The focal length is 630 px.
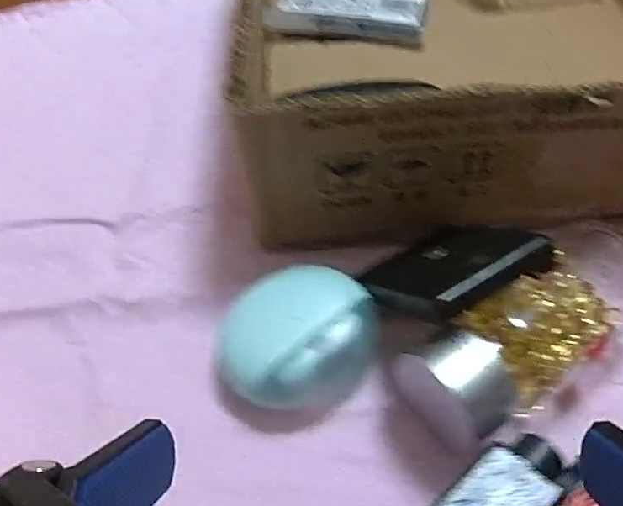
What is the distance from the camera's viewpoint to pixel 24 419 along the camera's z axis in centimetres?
22.0

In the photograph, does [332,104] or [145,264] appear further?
[145,264]

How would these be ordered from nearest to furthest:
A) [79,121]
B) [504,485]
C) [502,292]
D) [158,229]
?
1. [504,485]
2. [502,292]
3. [158,229]
4. [79,121]

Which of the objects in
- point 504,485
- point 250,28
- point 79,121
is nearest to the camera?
point 504,485

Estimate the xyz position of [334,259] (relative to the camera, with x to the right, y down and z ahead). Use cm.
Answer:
(0.9, 0.3, 26.1)

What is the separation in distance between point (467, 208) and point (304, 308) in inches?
3.22

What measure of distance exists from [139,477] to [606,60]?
327 millimetres

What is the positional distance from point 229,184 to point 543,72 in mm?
177

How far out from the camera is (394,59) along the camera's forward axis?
1.038ft

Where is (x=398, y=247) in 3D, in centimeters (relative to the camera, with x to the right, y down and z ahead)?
(3.6, -0.2, 26.3)

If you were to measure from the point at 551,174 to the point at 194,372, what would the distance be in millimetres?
160

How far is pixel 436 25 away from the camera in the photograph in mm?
343

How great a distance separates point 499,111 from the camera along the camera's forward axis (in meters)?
0.210

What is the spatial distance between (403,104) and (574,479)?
13.5 cm

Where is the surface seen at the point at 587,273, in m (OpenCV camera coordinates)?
(0.117, 0.008, 0.250)

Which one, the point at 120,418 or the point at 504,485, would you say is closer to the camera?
the point at 504,485

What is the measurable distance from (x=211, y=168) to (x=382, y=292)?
0.390ft

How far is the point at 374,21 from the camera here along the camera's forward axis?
0.322 metres

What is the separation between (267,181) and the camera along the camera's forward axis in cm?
23.0

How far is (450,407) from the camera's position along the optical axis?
18.4 cm

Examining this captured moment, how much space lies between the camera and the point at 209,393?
0.740 ft

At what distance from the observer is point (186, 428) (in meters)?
0.217

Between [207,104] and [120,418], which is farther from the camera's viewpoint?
[207,104]
